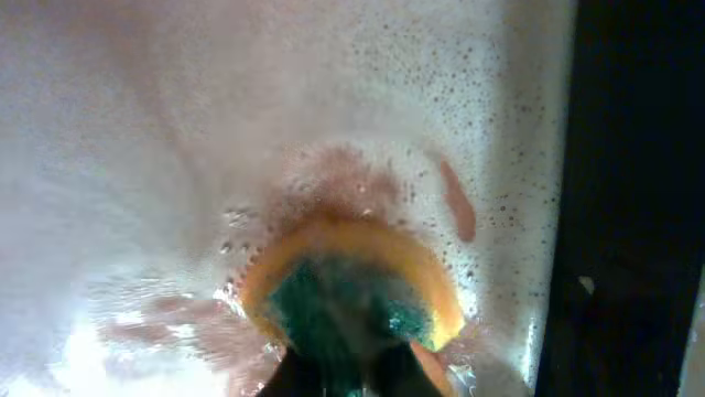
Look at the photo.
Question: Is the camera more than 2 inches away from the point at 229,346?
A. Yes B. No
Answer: A.

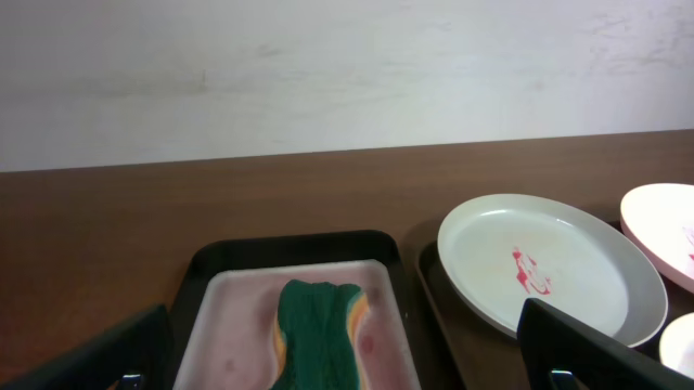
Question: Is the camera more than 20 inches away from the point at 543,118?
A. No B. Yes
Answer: B.

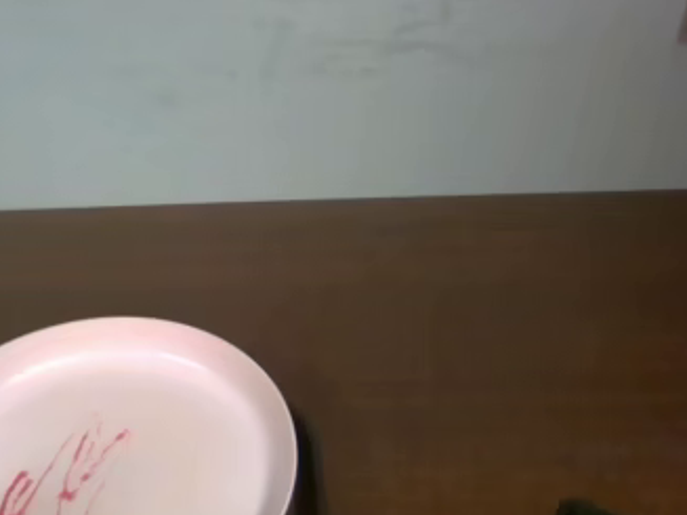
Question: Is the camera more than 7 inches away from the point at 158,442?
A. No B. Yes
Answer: B.

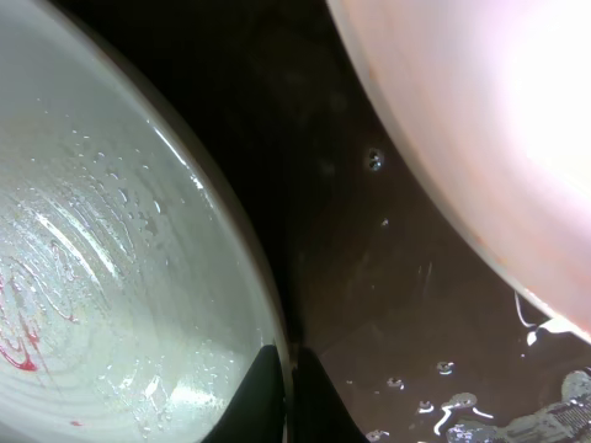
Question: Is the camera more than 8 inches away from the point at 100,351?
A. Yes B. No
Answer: B.

